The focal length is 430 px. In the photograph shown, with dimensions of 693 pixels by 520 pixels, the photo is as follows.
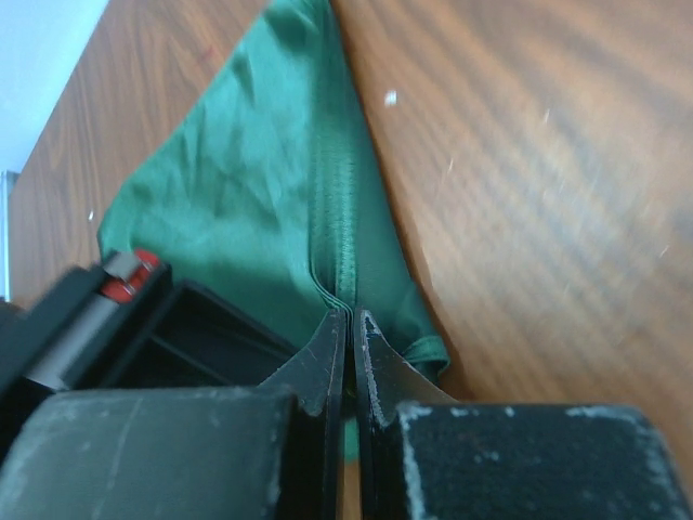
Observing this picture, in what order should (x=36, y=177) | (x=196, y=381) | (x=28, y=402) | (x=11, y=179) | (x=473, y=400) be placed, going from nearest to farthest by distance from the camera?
(x=473, y=400) → (x=28, y=402) → (x=196, y=381) → (x=36, y=177) → (x=11, y=179)

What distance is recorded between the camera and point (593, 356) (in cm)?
12.4

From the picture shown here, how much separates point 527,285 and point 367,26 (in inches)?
5.72

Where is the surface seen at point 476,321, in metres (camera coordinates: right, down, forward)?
(0.042, 0.019, 0.148)

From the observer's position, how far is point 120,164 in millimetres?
360

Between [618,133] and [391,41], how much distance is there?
0.11 m

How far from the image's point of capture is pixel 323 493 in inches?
2.54

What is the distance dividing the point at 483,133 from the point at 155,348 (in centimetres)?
13.5

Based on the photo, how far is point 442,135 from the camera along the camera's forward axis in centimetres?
16.7

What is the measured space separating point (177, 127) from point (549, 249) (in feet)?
0.88

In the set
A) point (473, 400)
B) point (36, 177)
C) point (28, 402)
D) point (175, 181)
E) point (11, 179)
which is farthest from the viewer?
point (11, 179)

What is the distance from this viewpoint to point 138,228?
0.31 metres

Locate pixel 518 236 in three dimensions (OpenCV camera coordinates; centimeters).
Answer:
(5.5, -1.0, 14.3)

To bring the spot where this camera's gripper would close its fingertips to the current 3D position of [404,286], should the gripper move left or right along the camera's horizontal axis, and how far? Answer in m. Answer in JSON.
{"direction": "right", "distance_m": 0.020}

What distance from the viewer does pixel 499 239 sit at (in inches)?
5.79

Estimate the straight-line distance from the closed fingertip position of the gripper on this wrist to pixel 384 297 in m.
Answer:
0.02

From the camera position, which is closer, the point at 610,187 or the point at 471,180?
the point at 610,187

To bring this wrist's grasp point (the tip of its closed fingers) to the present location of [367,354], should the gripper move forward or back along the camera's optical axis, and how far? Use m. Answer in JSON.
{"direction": "back", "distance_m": 0.050}

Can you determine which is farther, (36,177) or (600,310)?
(36,177)

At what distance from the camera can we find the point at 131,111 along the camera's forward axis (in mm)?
363

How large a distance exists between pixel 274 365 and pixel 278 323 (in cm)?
4.9

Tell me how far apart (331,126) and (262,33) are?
0.10 meters

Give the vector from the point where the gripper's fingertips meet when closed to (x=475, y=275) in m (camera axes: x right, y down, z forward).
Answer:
(0.044, -0.015, 0.001)

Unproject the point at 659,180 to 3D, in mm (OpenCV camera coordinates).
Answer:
(87, -25, 120)

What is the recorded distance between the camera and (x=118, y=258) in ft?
0.43

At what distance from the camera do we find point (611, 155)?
0.424 feet

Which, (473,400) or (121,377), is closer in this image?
(473,400)
